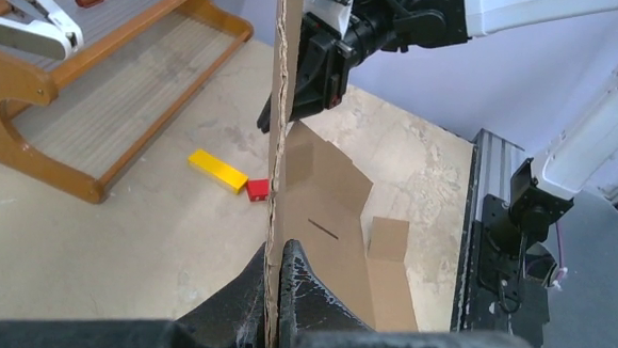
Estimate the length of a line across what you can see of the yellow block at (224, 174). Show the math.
Actual span ~ 9.1 cm
Edges: (191, 154), (244, 186)
Apparent span = sqrt((244 - 191)**2 + (186 - 154)**2) = 62 px
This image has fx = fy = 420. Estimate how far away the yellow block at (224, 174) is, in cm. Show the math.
Depth = focal length * actual span / apparent span = 420 * 9.1 / 62 = 61.6 cm
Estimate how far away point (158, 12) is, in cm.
54.5
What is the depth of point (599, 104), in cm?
47.8
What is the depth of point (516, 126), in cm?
84.3
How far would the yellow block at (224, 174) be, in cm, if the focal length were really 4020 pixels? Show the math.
Depth = focal length * actual span / apparent span = 4020 * 9.1 / 62 = 590.0 cm
